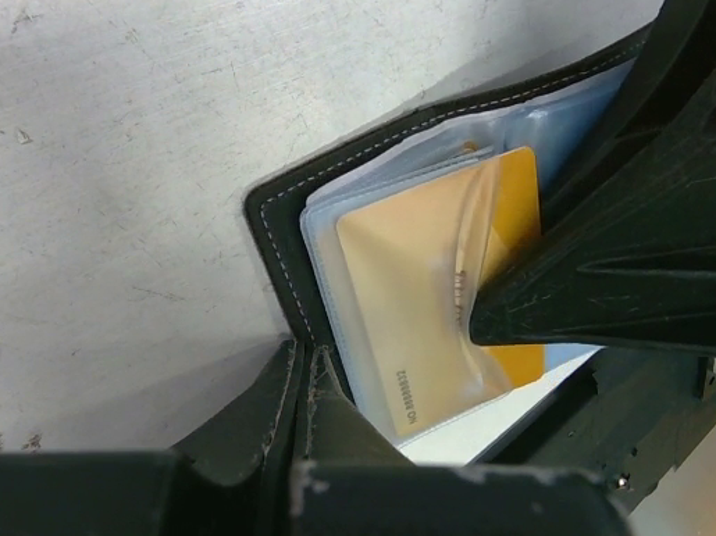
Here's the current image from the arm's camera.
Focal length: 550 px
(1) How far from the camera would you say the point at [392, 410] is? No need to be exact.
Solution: Around 17 cm.
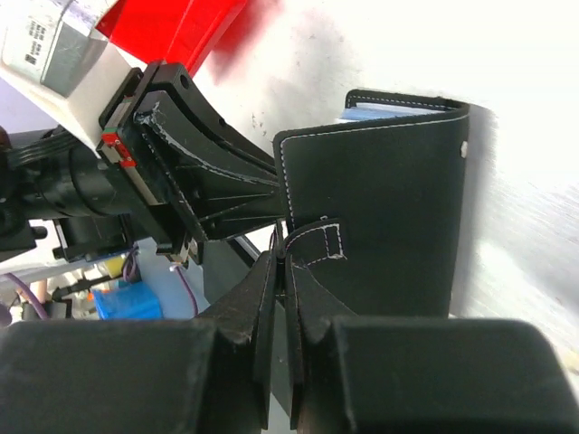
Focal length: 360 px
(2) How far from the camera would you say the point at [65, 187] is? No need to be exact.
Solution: Around 20 cm.
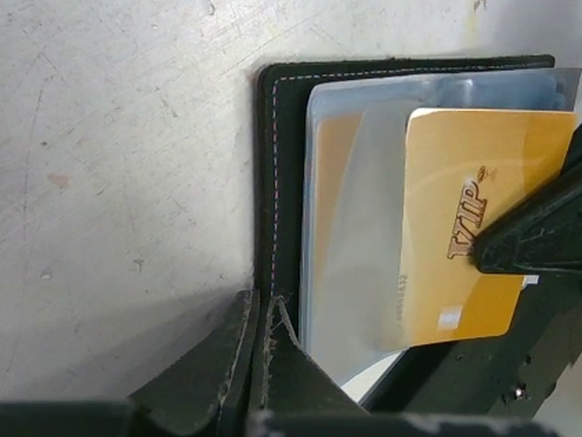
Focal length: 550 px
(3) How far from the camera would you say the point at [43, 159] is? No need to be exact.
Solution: Around 11 cm.
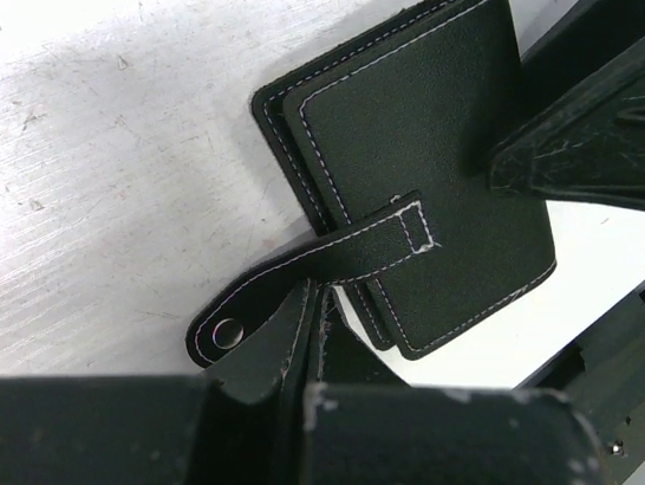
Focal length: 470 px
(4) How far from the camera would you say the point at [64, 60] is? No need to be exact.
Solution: Around 11 cm.
